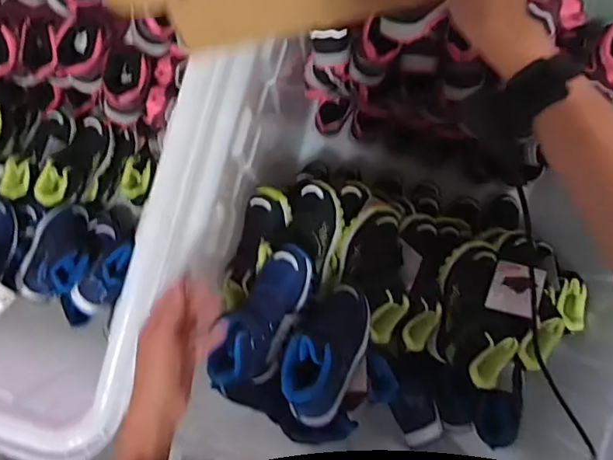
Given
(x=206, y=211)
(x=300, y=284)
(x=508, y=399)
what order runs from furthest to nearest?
(x=508, y=399), (x=300, y=284), (x=206, y=211)

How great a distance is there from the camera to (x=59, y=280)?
101.4 cm

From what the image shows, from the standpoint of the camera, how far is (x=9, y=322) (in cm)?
111.4

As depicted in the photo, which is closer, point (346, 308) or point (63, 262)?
point (346, 308)

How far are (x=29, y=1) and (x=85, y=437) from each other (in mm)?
784

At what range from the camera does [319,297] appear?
911 millimetres

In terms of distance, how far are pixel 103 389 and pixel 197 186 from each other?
0.30m

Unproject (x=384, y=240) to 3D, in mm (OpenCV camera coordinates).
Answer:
(129, 17, 903)

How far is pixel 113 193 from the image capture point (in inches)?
50.65

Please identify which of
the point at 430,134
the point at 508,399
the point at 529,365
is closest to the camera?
the point at 529,365

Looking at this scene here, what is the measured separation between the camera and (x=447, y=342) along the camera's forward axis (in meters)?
0.90

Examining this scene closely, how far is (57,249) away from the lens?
1018mm

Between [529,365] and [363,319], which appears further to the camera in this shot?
[529,365]

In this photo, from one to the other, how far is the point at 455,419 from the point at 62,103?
3.318 ft

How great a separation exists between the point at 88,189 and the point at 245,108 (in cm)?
61.6

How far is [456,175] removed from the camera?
4.253 feet

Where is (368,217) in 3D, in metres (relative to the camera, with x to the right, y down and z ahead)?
(0.105, -0.020, 0.915)

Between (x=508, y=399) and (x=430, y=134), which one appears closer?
(x=508, y=399)

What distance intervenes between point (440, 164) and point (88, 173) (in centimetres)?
80.9

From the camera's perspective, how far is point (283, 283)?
0.78m

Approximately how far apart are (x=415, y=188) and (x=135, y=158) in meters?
0.67

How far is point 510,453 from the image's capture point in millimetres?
1066

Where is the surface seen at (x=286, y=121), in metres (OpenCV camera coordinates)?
(-0.050, -0.266, 1.317)
